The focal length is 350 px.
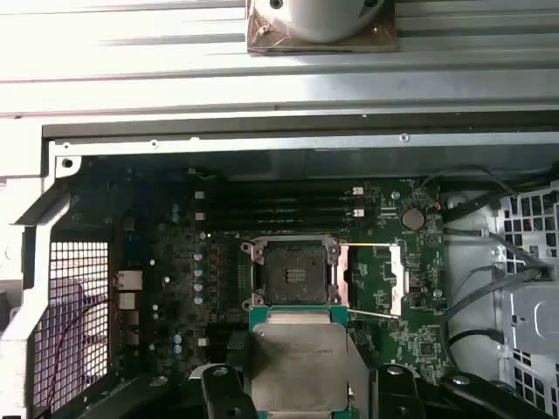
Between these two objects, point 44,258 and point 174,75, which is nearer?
point 44,258

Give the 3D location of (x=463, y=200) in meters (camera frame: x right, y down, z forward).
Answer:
(0.188, -0.013, 0.348)

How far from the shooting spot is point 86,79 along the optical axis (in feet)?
1.24

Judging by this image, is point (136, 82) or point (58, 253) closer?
point (58, 253)

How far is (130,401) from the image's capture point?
0.09m

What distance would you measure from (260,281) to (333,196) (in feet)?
0.35

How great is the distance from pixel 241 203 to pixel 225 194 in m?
0.02

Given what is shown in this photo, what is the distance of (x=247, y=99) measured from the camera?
37.0 cm

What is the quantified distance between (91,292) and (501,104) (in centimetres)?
42.4

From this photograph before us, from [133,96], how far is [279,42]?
0.17 m

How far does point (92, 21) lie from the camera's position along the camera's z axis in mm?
379

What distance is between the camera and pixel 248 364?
13.4 cm

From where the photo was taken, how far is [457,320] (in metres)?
0.34

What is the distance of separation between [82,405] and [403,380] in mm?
249

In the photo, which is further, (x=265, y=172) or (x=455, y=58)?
(x=455, y=58)

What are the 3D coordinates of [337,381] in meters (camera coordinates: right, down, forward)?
(0.027, 0.076, 0.156)

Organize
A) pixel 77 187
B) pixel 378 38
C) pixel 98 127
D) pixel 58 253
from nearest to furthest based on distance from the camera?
pixel 98 127 → pixel 77 187 → pixel 58 253 → pixel 378 38

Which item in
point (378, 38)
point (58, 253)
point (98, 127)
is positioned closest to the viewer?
point (98, 127)

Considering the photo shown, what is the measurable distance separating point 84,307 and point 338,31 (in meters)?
0.34

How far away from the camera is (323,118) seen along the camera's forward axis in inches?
7.51

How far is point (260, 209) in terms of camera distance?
1.104ft

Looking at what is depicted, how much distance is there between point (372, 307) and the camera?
328 millimetres

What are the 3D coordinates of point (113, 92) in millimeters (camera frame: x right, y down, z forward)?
(-178, -131, 375)
